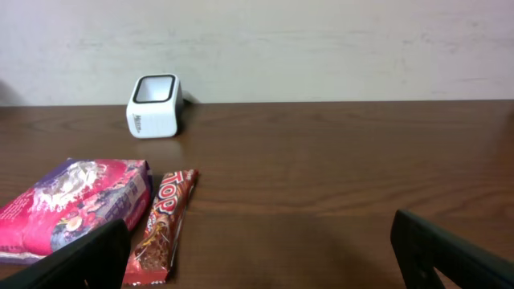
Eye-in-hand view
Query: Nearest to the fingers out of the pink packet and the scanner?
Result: Pretty sure it's the pink packet.
